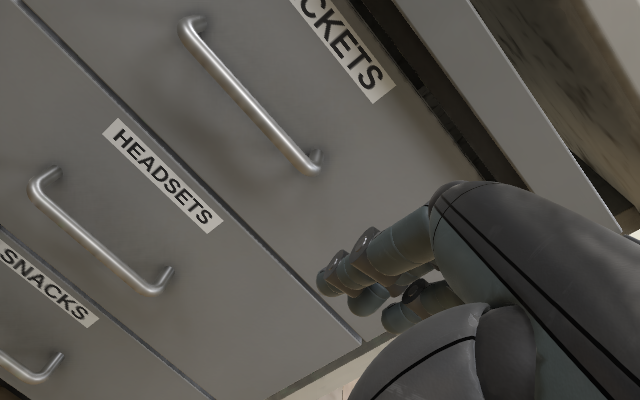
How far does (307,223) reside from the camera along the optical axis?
0.363m

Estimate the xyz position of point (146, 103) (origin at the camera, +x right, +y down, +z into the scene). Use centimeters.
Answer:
(-12.5, -7.0, 33.1)

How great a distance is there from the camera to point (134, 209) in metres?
0.372

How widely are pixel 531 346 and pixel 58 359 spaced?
49.1 cm

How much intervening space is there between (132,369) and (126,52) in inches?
12.19

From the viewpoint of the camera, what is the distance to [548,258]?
0.281ft

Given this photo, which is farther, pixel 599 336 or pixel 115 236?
pixel 115 236

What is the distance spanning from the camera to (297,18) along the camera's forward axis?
296mm

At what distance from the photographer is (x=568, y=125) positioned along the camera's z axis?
1.656ft

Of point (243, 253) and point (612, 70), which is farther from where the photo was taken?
point (243, 253)

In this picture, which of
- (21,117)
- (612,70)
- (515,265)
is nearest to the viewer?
(515,265)

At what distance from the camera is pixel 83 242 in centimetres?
34.3

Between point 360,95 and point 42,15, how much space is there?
222mm

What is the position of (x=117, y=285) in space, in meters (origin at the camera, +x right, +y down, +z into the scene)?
(-0.181, 0.076, 0.410)

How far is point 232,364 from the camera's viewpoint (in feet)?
1.446

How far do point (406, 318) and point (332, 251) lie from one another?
0.147 m

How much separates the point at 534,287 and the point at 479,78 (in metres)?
0.223

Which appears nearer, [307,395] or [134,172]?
[134,172]

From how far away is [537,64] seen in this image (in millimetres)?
439

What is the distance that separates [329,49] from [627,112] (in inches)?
7.56

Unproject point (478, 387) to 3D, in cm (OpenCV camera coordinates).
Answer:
(2.7, 3.2, 7.9)

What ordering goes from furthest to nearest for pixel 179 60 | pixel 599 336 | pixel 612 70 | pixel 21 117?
pixel 21 117, pixel 179 60, pixel 612 70, pixel 599 336

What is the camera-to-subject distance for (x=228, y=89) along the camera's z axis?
281mm
